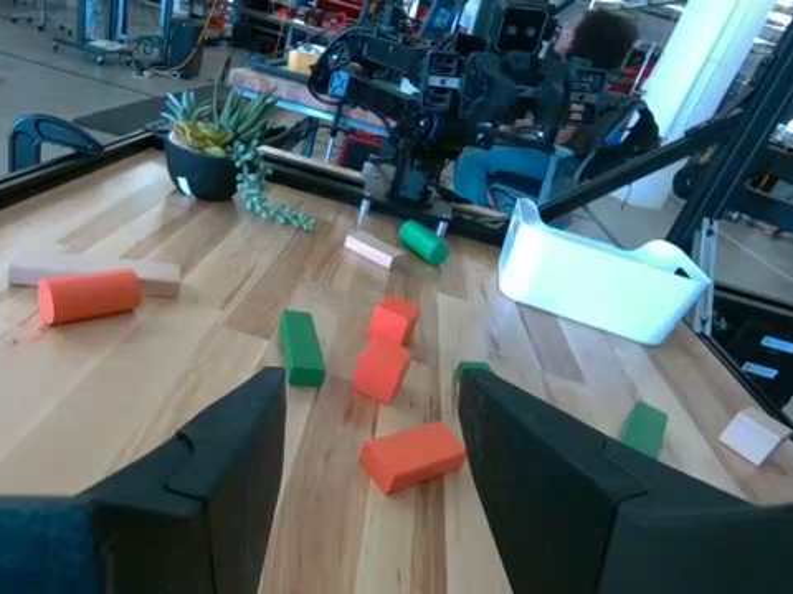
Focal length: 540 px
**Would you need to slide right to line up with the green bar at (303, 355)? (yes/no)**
no

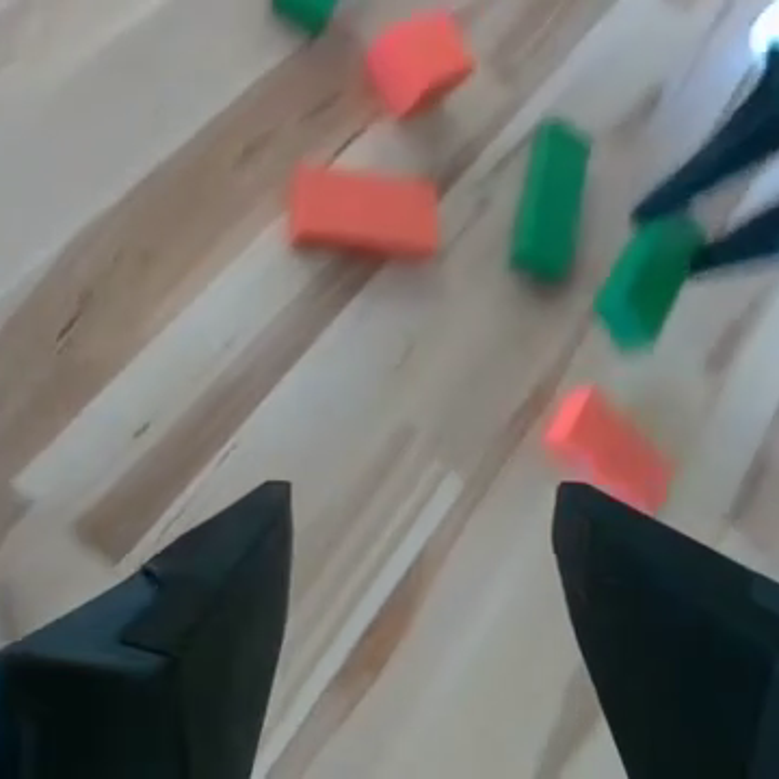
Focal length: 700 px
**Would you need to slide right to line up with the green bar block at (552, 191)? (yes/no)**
yes

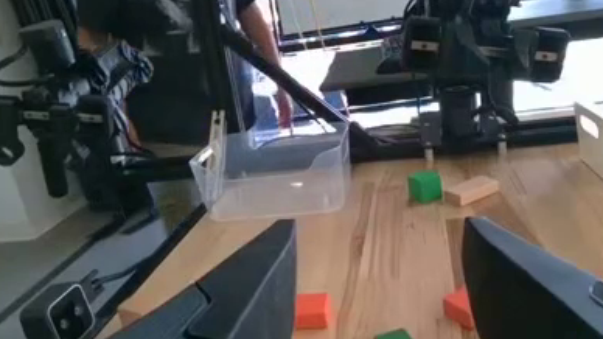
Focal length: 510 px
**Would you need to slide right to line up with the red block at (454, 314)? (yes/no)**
yes

